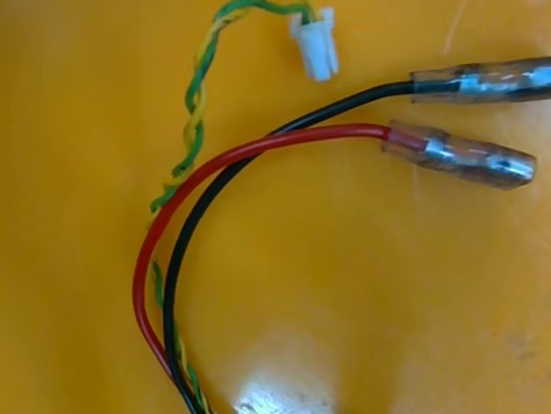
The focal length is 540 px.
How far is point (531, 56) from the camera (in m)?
0.079
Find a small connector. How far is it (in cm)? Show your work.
Location: (491, 165)
Opposite edges: (389, 137), (533, 175)
Apparent size = √((533 − 389)² + (175 − 137)²) = 149 px
Actual size ≈ 2.2 cm
Depth = focal length × actual size / apparent size = 540 × 2.2 / 149 = 8.0 cm
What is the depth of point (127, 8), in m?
0.079
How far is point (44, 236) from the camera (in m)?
0.094
